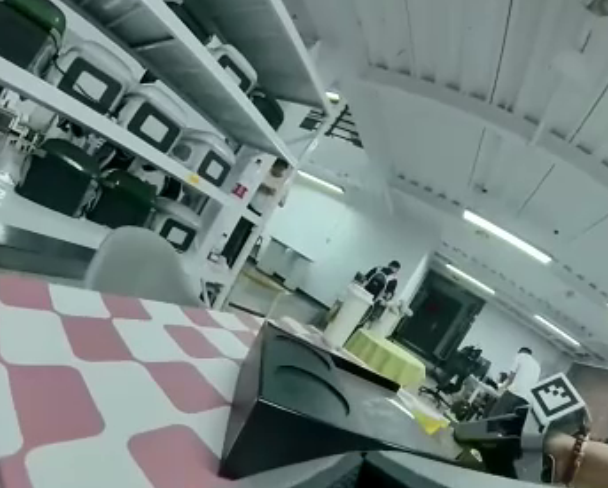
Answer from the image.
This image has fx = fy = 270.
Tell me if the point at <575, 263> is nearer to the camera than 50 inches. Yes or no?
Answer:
No.
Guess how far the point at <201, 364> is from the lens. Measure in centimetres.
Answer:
It's about 32.3 centimetres away.
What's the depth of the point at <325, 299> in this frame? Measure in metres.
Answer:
It's about 5.176 metres away.
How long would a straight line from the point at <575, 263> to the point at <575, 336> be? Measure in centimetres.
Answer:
Just about 222.7 centimetres.
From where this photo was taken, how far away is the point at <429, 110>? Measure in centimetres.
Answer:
Somewhere near 262.8 centimetres.
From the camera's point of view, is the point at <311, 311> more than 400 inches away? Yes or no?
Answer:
No.
